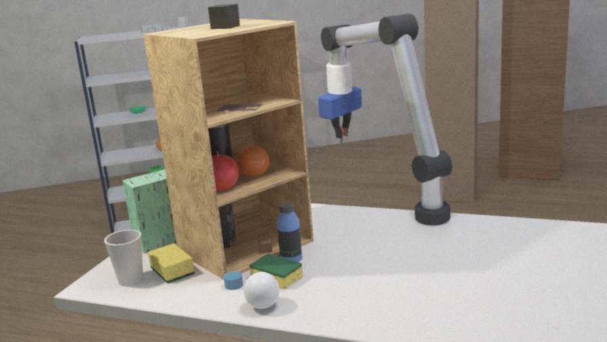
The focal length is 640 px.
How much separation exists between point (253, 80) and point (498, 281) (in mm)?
677

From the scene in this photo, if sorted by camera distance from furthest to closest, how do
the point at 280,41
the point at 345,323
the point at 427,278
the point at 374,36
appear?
1. the point at 374,36
2. the point at 280,41
3. the point at 427,278
4. the point at 345,323

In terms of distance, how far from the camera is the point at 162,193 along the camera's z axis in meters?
1.444

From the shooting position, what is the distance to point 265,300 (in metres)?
1.159

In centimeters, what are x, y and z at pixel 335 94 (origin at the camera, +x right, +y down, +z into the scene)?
(8.6, -20.8, 174.0)

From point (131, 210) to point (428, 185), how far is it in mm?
682

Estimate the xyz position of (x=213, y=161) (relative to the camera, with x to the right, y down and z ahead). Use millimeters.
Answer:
(-182, -20, 1297)

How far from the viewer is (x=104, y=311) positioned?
126.1cm

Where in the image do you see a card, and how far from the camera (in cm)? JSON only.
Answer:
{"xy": [240, 107], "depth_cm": 131.4}

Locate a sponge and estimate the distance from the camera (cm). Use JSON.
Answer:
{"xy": [171, 263], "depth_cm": 131.2}

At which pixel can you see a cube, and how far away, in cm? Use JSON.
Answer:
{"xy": [223, 16], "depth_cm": 125.1}

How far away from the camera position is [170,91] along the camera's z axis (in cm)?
126.3

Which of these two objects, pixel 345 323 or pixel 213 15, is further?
pixel 213 15

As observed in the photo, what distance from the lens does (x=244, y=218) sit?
154.8 cm

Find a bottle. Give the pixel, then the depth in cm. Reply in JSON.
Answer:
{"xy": [288, 233], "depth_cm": 132.8}

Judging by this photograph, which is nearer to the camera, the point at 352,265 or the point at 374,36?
the point at 352,265

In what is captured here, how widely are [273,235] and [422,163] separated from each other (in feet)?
1.244

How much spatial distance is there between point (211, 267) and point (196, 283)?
5.0 centimetres

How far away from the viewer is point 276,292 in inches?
46.07

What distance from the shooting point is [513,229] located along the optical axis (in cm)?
142.7

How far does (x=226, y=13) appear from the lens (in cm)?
124.7
